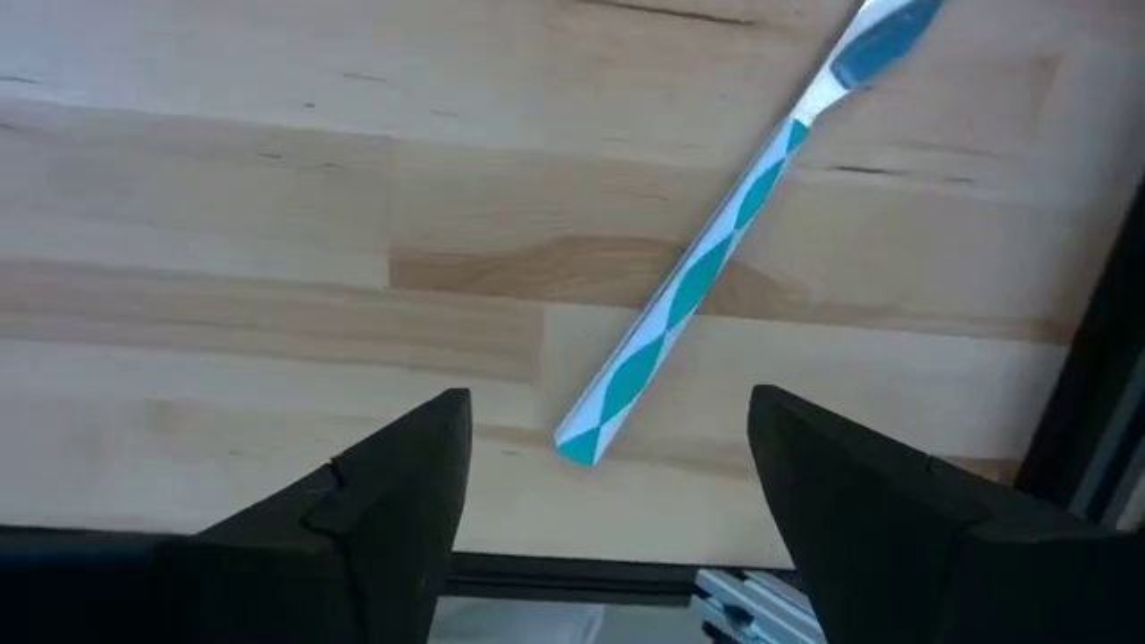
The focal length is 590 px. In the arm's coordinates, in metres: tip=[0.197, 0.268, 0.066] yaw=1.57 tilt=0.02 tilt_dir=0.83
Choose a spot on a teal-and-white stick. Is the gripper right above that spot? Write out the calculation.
Teal-and-white stick: at (707, 260)
Where the gripper would land: (600, 290)
Gap right in the picture ≈ 0.030 m
Gap up in the picture ≈ 0.011 m
Picture right, in the arm's axes = (cos(yaw), sin(yaw)) = (cos(1.57), sin(1.57)) = (0.001, 1.000)
Picture up, in the arm's axes = (-sin(yaw), cos(yaw)) = (-1.000, 0.001)
Move = gap right × picture right + gap up × picture up = 0.030 × (0.001, 1.000) + 0.011 × (-1.000, 0.001) = (-0.011, 0.030) m
Goal = tip + move = (0.197, 0.268) + (-0.011, 0.030) = (0.186, 0.298) m
Distance to move = √((-0.011)² + 0.030²) = 0.032 m
Lined up (within 0.02 m)? 0.032 ≥ 0.02, so no
